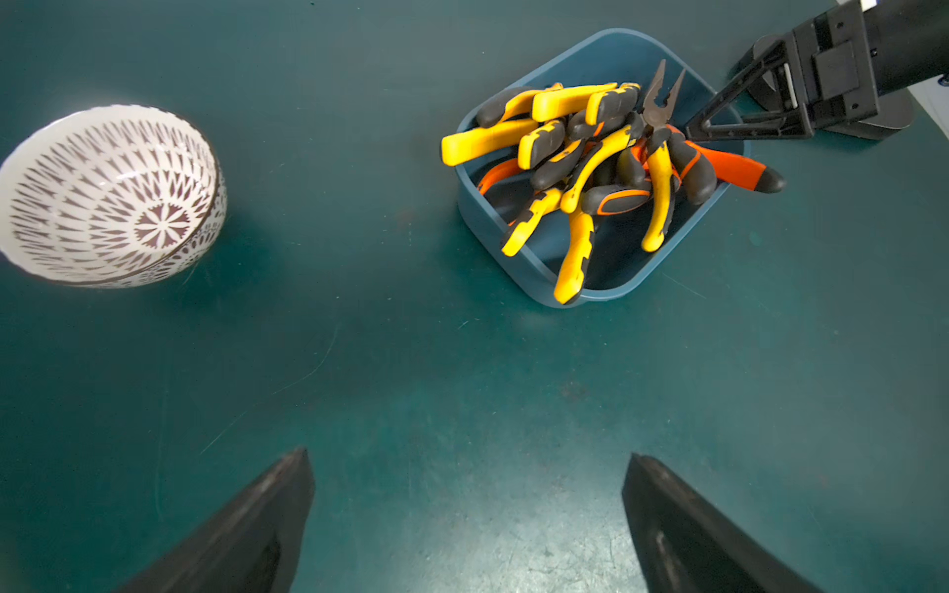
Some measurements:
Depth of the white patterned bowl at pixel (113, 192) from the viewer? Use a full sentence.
From where the picture was taken, the white patterned bowl at pixel (113, 192) is about 228 mm away.
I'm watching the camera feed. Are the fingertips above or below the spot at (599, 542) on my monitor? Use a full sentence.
In the image, the fingertips are above the spot at (599, 542).
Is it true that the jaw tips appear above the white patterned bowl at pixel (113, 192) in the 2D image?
No.
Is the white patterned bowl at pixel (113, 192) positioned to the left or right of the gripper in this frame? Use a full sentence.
Relative to my fingers, the white patterned bowl at pixel (113, 192) is on my left.
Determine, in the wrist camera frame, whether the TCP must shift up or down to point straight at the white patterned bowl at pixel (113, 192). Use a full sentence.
Seen from the hand camera, aiming at the white patterned bowl at pixel (113, 192) calls for a shift up.
